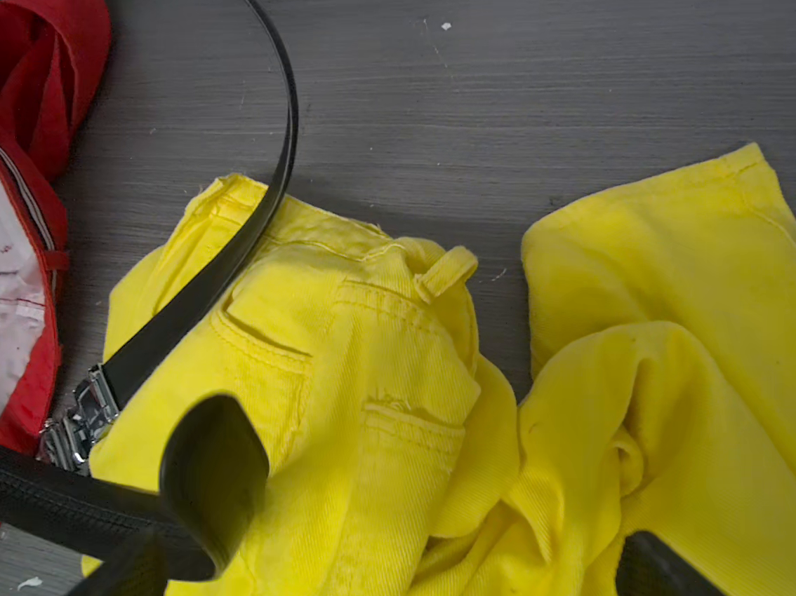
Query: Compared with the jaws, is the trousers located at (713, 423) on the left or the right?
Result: To grasp the trousers located at (713, 423), the jaws have to slide right.
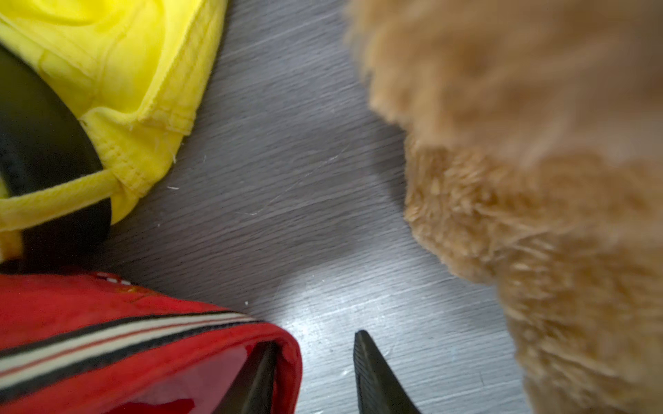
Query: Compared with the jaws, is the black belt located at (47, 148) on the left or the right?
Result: To grasp the black belt located at (47, 148), the jaws have to slide left.
